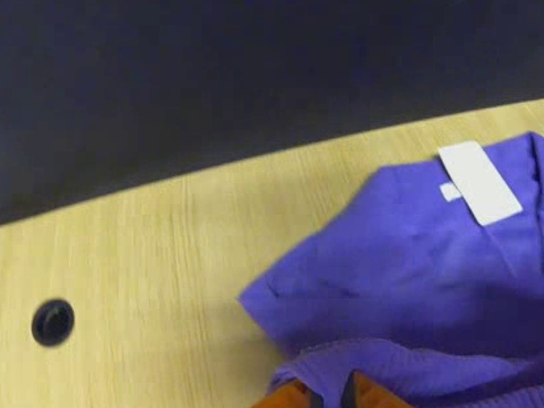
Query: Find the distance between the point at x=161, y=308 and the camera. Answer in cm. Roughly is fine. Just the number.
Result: 35
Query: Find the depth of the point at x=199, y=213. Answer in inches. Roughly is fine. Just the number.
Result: 16
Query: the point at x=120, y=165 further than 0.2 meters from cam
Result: yep
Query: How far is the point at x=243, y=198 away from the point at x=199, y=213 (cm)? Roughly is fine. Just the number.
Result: 5
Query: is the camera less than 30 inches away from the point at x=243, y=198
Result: yep
